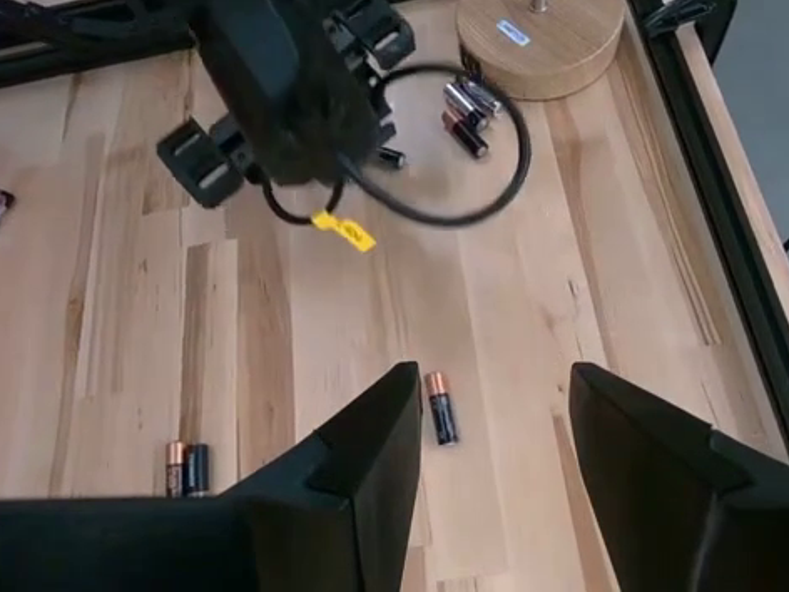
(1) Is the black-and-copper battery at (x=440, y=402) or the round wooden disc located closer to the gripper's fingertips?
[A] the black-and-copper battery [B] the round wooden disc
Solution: A
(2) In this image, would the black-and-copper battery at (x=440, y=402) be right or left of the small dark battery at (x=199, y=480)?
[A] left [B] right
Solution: B
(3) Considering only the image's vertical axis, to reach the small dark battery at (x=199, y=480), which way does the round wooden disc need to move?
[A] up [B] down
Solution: B
